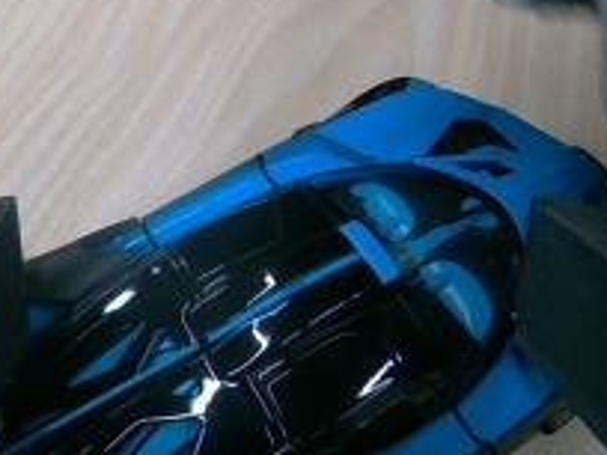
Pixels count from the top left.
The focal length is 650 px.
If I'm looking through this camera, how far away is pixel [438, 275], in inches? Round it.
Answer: 4 in
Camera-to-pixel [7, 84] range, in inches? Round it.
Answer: 6 in
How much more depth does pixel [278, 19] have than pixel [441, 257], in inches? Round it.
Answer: 3 in
